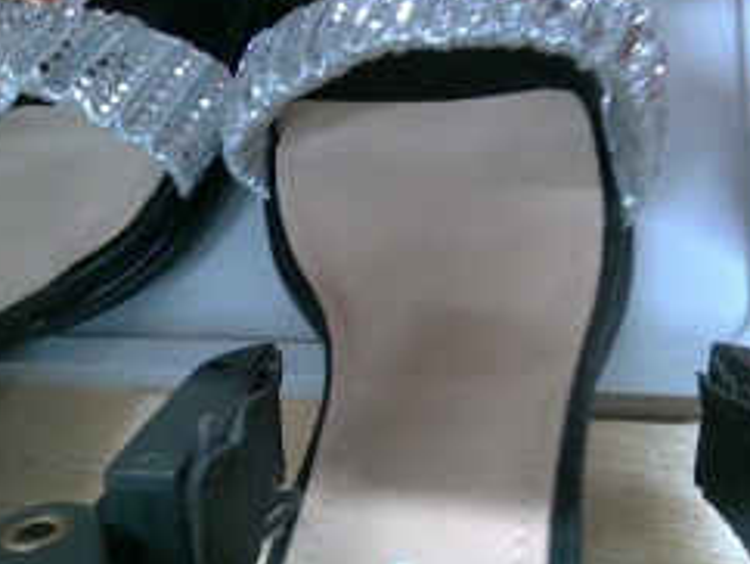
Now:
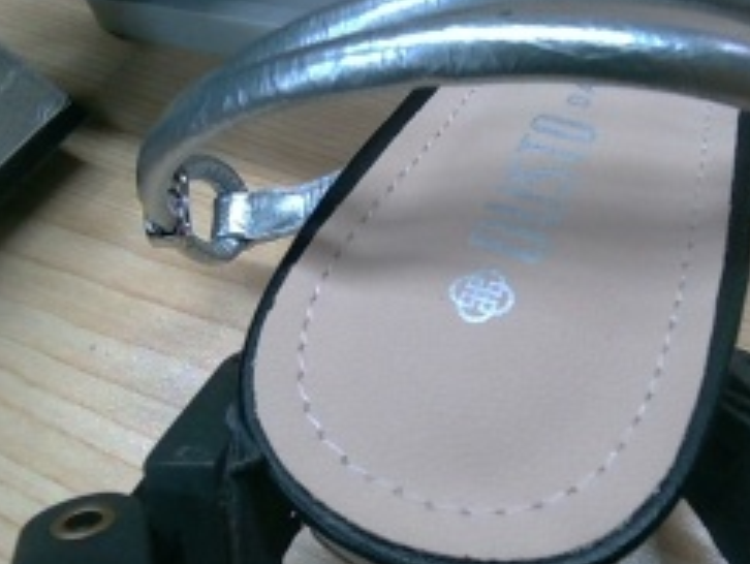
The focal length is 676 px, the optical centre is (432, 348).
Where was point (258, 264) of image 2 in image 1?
out of view
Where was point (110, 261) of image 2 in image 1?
out of view
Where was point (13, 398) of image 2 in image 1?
out of view
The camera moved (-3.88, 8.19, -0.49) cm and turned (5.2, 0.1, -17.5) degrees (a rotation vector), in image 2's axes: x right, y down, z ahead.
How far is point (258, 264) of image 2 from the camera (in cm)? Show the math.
In image 1: out of view, so can't triangulate
Estimated depth ~ 15.1 cm
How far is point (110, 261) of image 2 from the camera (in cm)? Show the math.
In image 1: out of view, so can't triangulate
Estimated depth ~ 15.8 cm
